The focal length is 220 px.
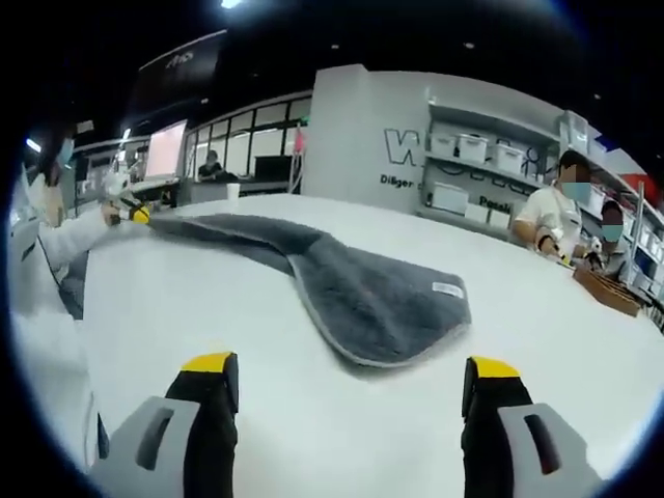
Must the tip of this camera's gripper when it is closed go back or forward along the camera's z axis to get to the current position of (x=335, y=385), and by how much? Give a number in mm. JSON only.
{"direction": "forward", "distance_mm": 28}

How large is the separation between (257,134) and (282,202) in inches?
162.51

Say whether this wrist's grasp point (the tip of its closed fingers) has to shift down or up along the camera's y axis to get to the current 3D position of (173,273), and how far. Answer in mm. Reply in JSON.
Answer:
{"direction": "up", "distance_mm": 32}

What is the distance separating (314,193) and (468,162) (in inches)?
83.01

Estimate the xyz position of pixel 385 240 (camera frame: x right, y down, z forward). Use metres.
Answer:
(0.110, -0.048, 0.565)

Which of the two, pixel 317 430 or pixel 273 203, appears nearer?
pixel 317 430

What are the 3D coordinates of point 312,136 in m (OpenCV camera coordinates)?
(-0.436, -1.750, 2.780)

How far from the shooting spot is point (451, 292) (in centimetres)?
31.1

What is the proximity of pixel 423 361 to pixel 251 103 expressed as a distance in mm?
5380

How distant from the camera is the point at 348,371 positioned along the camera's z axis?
17.1 centimetres

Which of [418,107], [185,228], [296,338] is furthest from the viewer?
[418,107]

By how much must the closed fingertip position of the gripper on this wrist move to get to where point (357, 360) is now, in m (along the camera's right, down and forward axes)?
(0.001, 0.032, 0.047)

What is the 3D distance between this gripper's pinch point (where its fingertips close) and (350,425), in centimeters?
6.2

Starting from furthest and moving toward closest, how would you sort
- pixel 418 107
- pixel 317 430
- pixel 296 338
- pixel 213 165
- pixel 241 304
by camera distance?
pixel 213 165 > pixel 418 107 > pixel 241 304 > pixel 296 338 > pixel 317 430

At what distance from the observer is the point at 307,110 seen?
3.34 meters

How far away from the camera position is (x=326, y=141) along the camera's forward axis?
2.76 m

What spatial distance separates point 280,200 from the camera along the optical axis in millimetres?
1087

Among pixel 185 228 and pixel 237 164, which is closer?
pixel 185 228

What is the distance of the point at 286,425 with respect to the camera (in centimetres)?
11.4

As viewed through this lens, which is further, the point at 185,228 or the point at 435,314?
the point at 185,228

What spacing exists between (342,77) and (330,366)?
134.63 inches

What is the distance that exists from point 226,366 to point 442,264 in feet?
1.51

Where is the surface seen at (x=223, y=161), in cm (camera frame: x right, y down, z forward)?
(-307.2, -250.0, 463.5)

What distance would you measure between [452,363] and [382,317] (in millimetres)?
93

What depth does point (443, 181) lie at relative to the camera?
2.35 metres

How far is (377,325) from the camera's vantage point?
8.76 inches

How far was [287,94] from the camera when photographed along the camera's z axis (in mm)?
3283
